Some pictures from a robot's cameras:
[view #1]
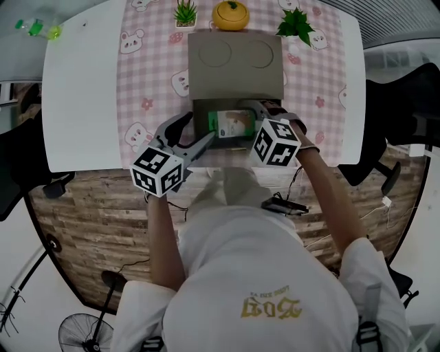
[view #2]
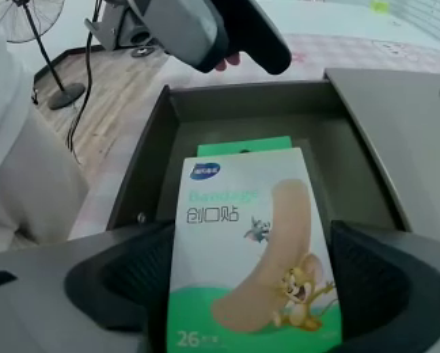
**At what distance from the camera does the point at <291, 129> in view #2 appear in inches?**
6.1

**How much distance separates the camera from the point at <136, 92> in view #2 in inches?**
65.4

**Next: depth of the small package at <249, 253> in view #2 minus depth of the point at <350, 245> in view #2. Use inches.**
1.3

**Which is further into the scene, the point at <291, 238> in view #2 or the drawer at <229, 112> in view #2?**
drawer at <229, 112> in view #2

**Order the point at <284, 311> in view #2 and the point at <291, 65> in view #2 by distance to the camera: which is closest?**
point at <284, 311> in view #2

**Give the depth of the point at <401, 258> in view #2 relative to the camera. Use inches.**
1.8

